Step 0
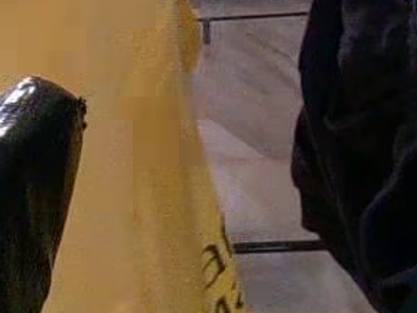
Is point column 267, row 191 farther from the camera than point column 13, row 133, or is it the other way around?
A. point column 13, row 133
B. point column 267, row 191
B
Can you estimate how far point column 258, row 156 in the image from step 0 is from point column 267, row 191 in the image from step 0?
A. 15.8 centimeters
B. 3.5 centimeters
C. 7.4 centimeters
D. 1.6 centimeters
C
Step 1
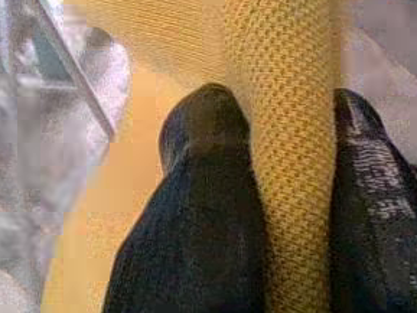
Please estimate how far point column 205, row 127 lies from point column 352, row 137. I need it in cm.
1.8 centimeters
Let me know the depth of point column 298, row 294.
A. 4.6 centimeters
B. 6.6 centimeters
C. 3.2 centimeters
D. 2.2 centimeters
B
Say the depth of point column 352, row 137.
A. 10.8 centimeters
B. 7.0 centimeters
B
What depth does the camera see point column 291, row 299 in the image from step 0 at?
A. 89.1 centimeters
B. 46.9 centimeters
A
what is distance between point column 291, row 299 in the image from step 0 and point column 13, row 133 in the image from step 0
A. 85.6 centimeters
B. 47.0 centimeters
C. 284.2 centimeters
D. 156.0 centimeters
A
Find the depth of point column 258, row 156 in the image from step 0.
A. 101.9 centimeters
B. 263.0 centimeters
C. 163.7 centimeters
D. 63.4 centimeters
A
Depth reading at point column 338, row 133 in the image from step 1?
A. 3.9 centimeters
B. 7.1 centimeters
B
